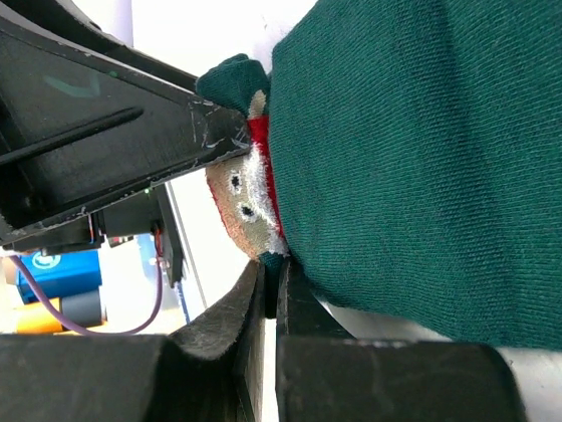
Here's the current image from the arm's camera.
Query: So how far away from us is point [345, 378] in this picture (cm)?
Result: 3.1 centimeters
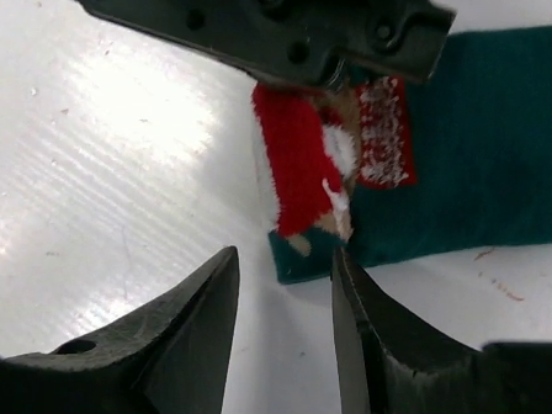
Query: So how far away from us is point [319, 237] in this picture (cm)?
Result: 16.8 centimeters
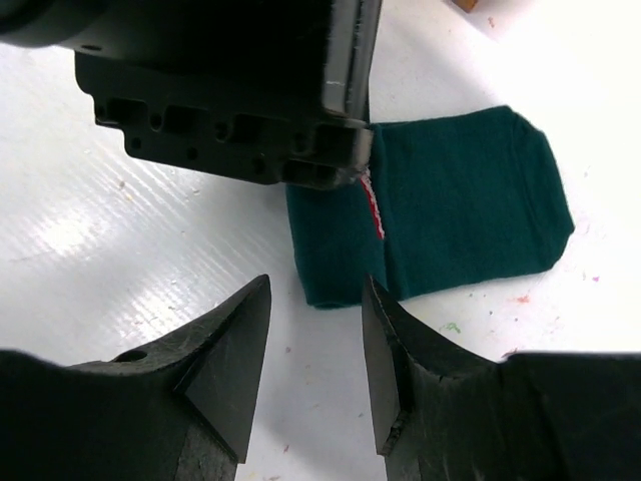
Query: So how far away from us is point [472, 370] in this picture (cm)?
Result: 6.6 centimeters
